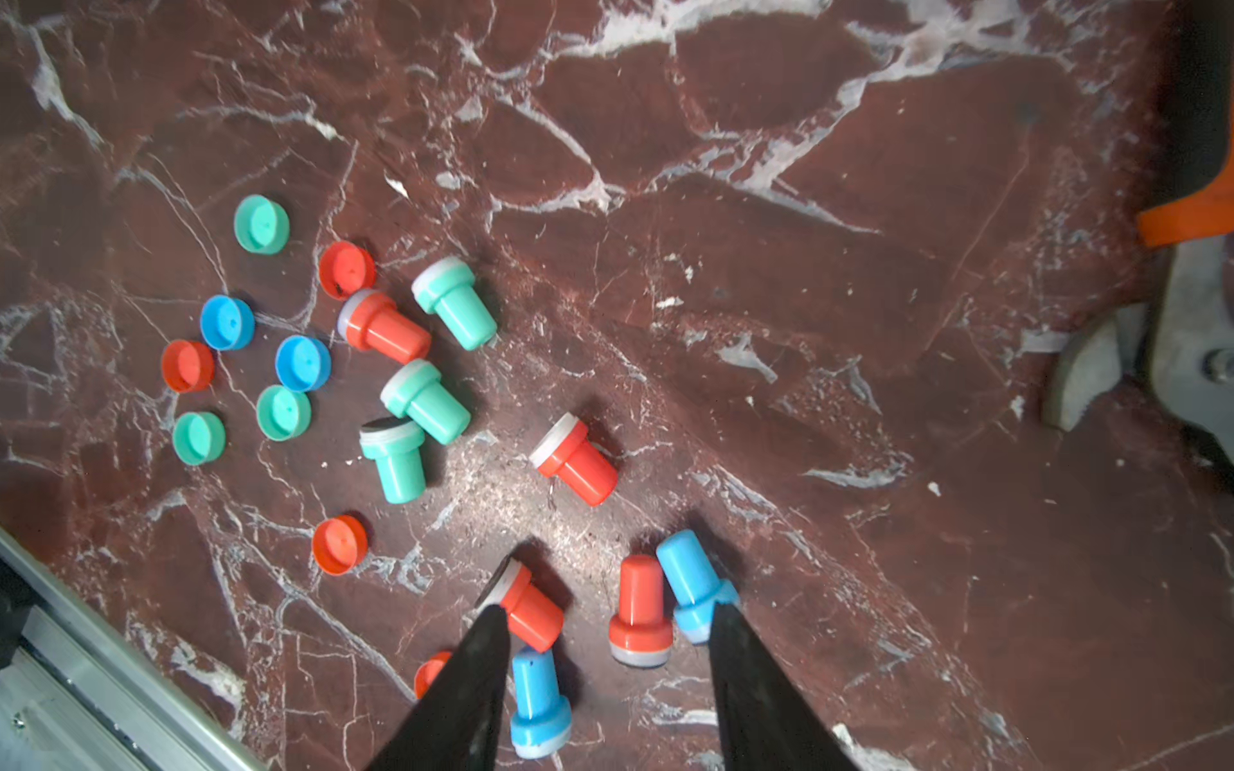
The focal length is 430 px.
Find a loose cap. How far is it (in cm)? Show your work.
Position in the image: (261, 223)
Edge pixels: (261, 196), (261, 254)
Apparent size = 254 - 196 = 58 px
Real size ~ 2.8 cm
Distance = focal length * real size / apparent size = 430 * 2.8 / 58 = 20.8 cm
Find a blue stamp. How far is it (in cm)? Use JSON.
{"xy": [692, 579], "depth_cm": 17.0}
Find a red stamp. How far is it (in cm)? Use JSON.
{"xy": [641, 611], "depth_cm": 17.4}
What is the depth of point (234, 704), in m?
0.243
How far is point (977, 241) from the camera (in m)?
0.163
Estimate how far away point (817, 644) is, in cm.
17.9
